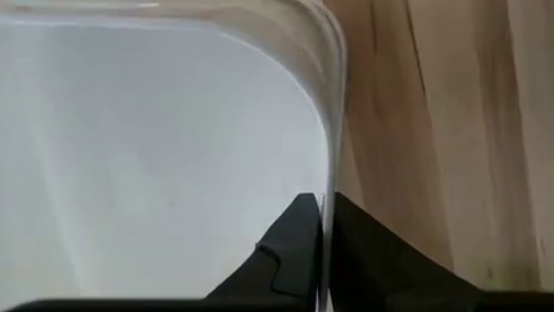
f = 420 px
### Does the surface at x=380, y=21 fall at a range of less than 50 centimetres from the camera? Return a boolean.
True

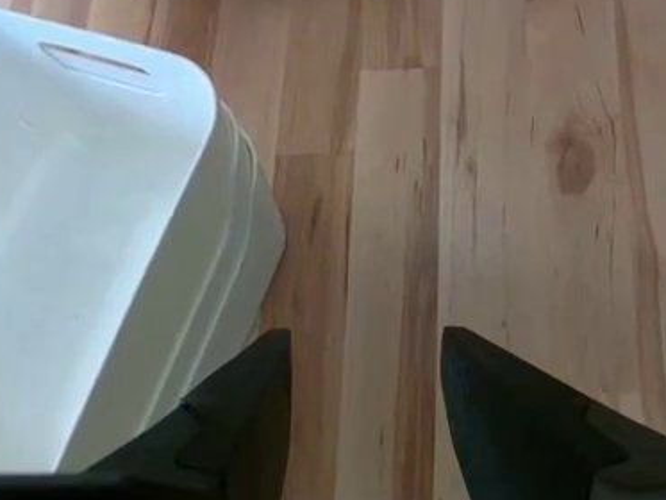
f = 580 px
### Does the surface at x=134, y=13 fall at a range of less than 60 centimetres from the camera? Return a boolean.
True

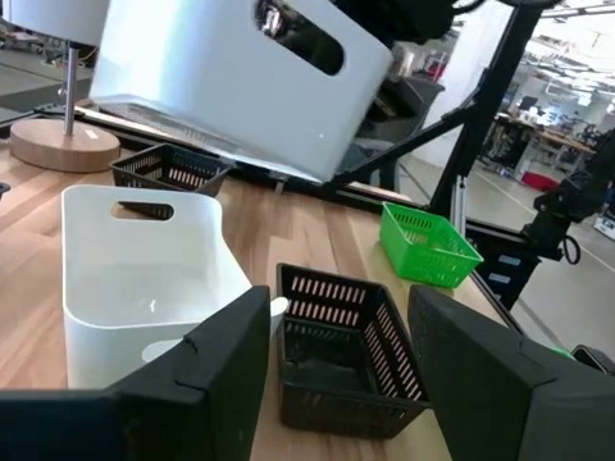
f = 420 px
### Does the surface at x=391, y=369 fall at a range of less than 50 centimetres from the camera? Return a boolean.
True

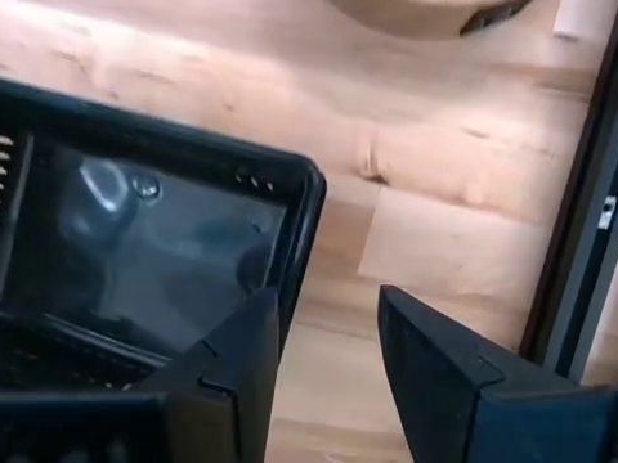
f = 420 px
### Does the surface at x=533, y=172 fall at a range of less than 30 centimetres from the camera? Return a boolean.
True

